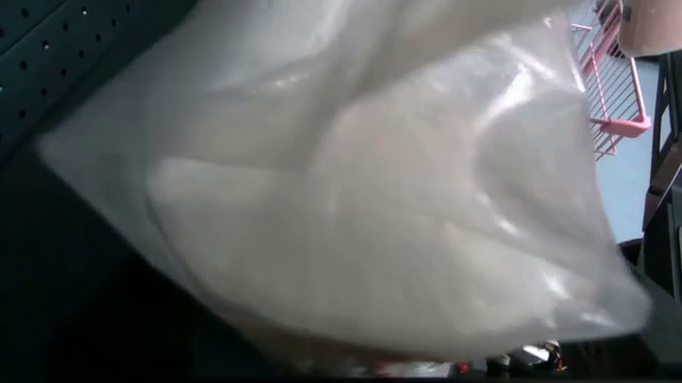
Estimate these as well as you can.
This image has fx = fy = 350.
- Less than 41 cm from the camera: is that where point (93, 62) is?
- Yes.
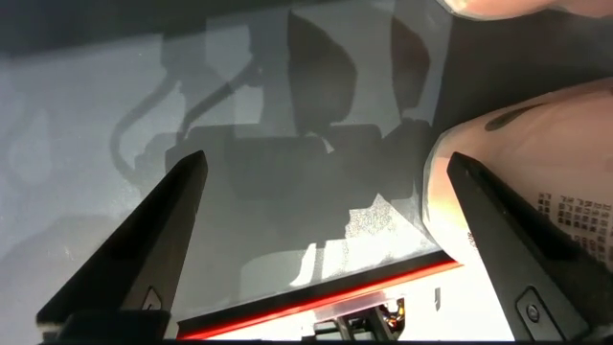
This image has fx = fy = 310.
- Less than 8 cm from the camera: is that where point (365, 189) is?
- No.
